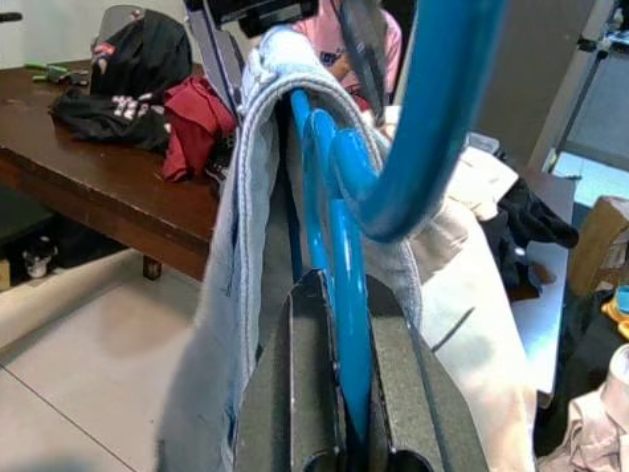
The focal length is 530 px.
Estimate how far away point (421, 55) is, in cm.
6.3
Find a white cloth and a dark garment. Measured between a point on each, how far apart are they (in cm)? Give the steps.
White cloth: pixel (607, 448), depth: about 60.2 cm
Dark garment: pixel (146, 57), depth: about 80.1 cm
Gap in the image plane: about 76.5 cm
Depth gap = 80.1 - 60.2 = 19.9 cm
Distance = sqrt(gap in the image plane^2 + depth gap^2) = sqrt(76.5^2 + 19.9^2) = 79.0 cm
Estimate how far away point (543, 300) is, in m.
0.631
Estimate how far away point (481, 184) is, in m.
0.625
